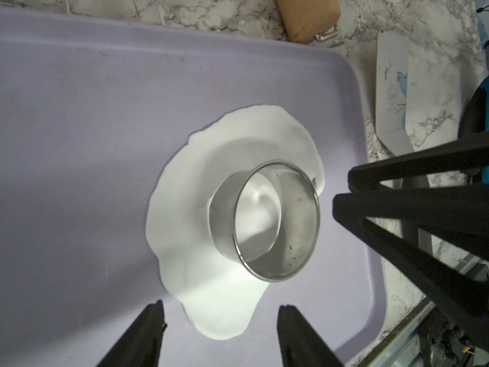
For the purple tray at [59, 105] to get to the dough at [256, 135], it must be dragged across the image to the right.
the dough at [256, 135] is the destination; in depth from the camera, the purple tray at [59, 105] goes farther
